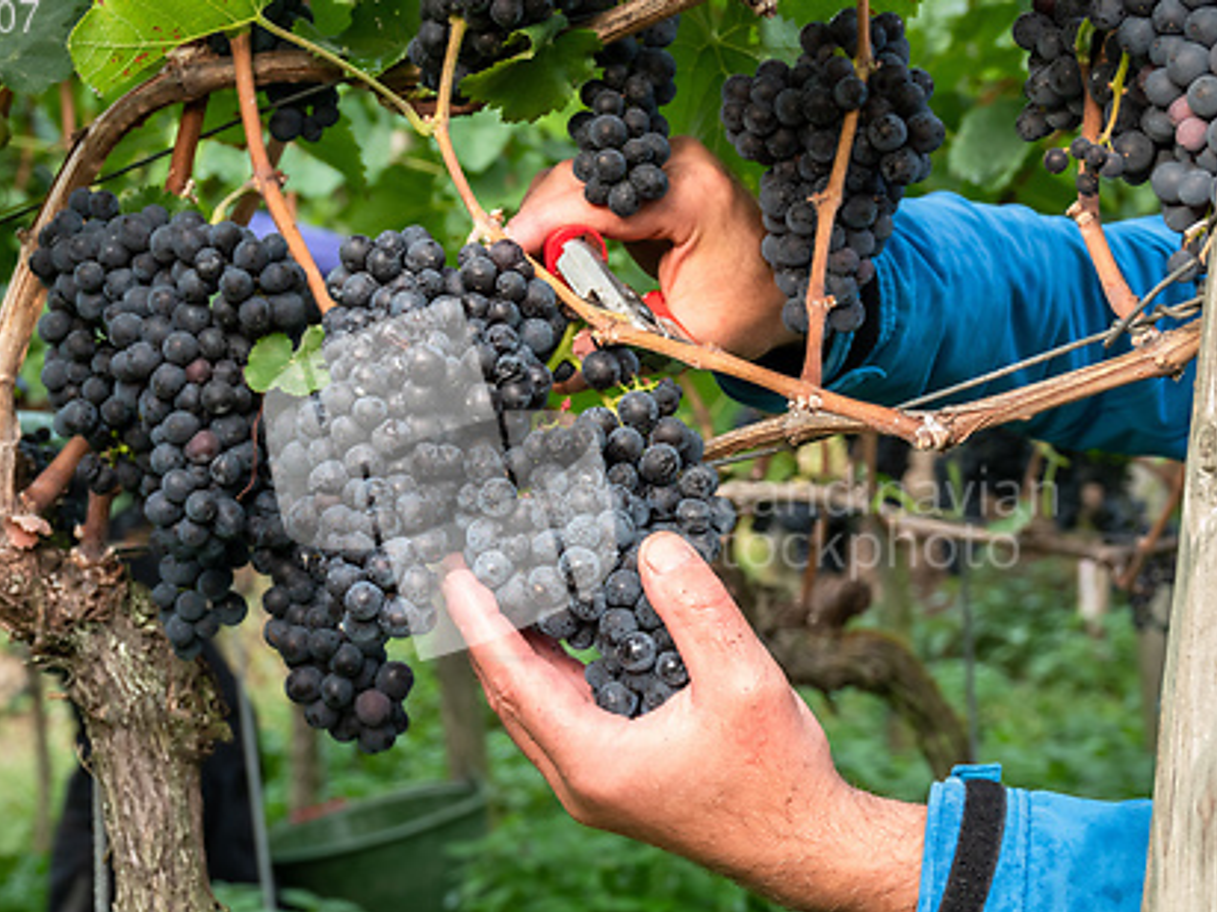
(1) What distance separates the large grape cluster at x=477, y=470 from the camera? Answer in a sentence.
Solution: The camera's distance to the large grape cluster at x=477, y=470 comes out to 0.692 m.
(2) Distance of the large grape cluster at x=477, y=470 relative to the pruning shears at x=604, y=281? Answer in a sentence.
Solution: The 3D distance between the pruning shears at x=604, y=281 and the large grape cluster at x=477, y=470 comes to 0.097 m.
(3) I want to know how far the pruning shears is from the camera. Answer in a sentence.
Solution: Seen from the camera, the pruning shears lie at a depth of 0.736 m.
